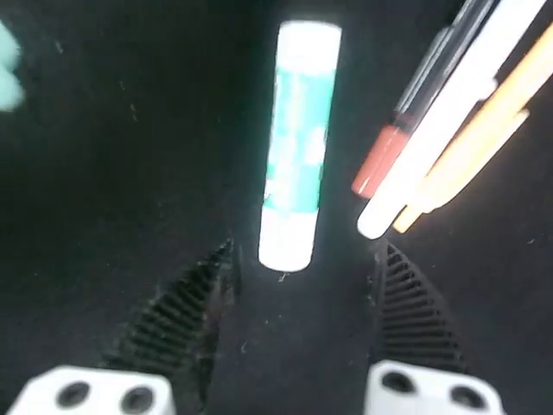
Along the camera's viewing axis, the smooth white-and-teal cylindrical glue stick located at (298, 146) is 5 inches out.
Seen from the camera, the point at (53, 176) lies at a depth of 6 inches.
The depth at the white pen located at (450, 94) is 5 inches.
The range from the camera to the brown-capped marker located at (380, 169) is 6 inches.
By my estimate, the orange pen located at (484, 120) is 6 inches from the camera.
The z-distance from the camera to the point at (327, 148) is 6 inches.
By my estimate, the point at (301, 41) is 5 inches from the camera.
